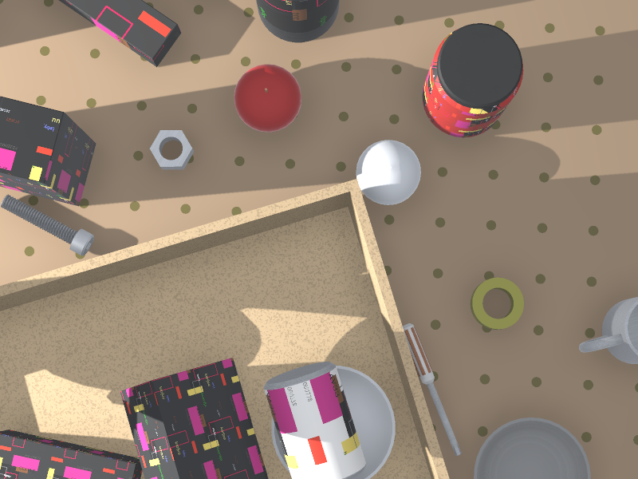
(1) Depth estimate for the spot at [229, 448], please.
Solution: 1.25 m
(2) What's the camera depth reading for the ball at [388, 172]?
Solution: 1.28 m
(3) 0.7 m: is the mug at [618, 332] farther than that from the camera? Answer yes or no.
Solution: yes
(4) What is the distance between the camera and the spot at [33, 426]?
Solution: 1.32 m
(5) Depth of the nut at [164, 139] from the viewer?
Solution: 1.34 m
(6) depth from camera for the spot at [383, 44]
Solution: 1.37 m
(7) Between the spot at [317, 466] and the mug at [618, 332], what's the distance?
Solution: 0.32 m
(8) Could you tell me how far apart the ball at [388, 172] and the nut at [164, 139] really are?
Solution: 0.24 m
